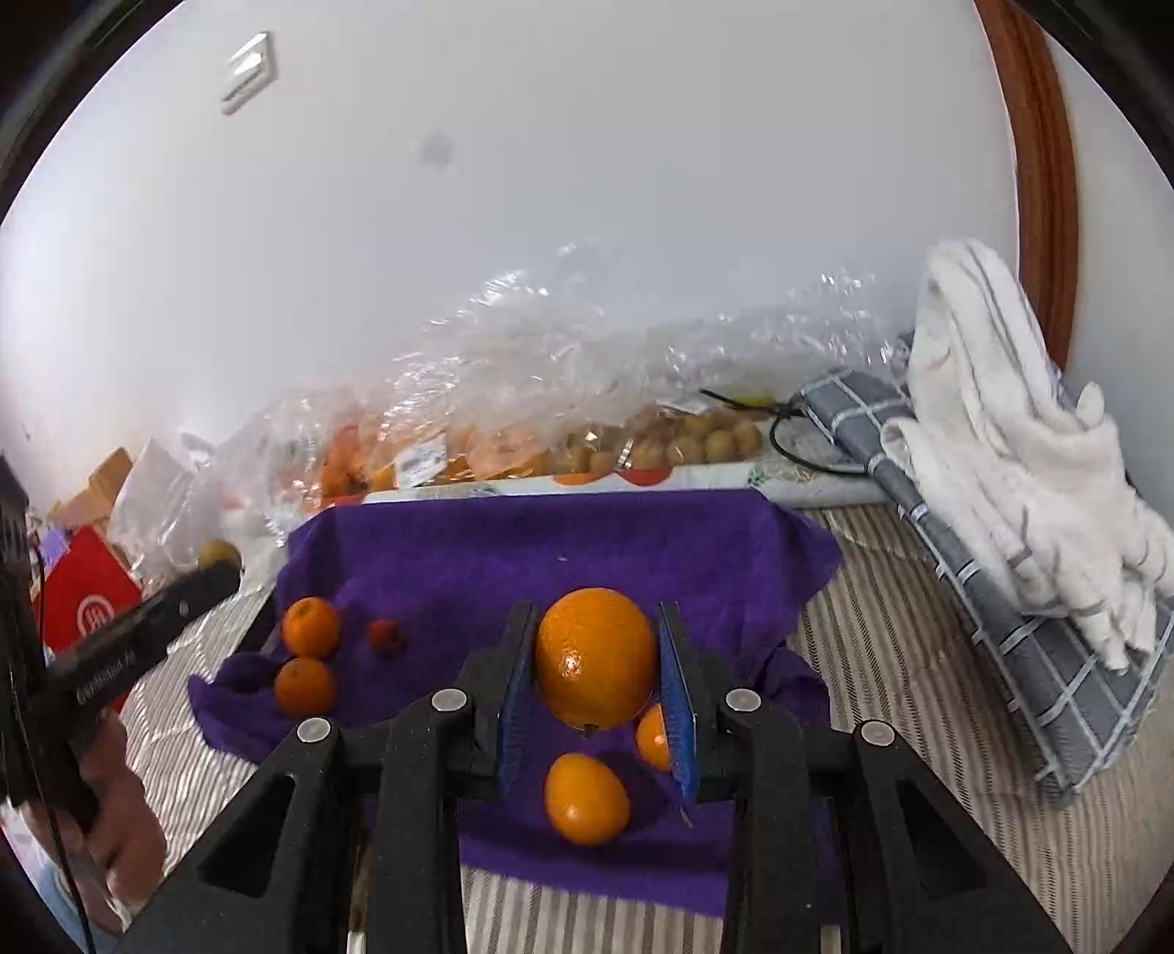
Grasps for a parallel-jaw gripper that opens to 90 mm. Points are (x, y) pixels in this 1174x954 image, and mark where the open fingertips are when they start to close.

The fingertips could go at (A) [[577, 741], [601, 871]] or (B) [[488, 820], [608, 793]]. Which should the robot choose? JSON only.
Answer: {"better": "A", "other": "finger_hits_object"}

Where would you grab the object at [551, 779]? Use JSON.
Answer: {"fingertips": [[530, 814], [655, 790]]}

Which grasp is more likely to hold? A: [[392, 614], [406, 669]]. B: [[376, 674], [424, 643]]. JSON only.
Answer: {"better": "A", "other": "slips"}

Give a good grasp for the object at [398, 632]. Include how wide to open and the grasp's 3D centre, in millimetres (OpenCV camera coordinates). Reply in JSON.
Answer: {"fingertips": [[369, 660], [414, 628]], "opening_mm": 36, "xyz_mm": [-123, 87, 244]}

